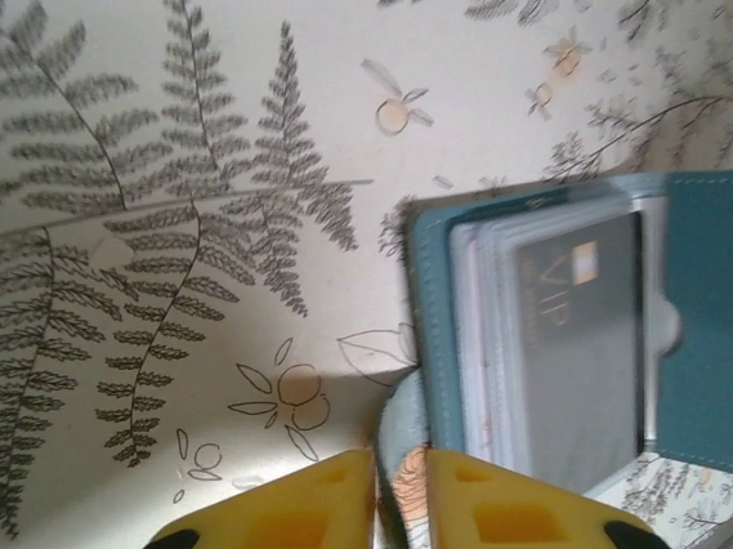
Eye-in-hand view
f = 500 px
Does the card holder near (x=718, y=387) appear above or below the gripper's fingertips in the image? The card holder near (x=718, y=387) appears above the gripper's fingertips in the image.
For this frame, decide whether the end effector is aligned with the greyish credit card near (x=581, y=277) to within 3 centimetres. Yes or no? No
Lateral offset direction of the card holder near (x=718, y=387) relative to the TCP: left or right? Looks like right.
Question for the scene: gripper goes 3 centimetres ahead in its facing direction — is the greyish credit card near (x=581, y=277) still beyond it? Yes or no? Yes
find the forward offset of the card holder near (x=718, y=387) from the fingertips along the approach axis The card holder near (x=718, y=387): 62 millimetres.
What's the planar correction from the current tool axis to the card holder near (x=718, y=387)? It's 104 millimetres to the right and 27 millimetres down.
